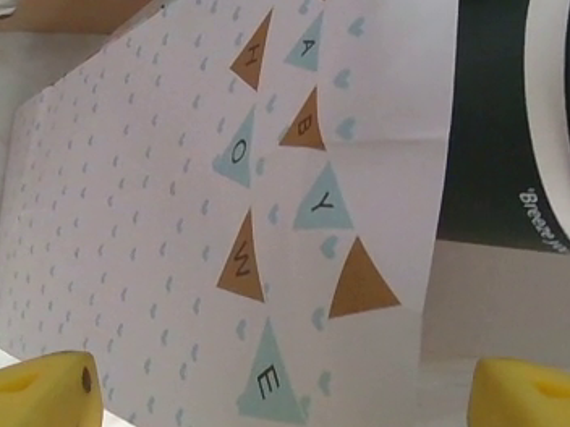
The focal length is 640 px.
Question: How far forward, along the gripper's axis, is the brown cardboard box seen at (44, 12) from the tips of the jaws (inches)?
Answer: About 9.0 inches

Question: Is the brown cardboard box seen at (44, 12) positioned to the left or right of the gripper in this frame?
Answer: Left

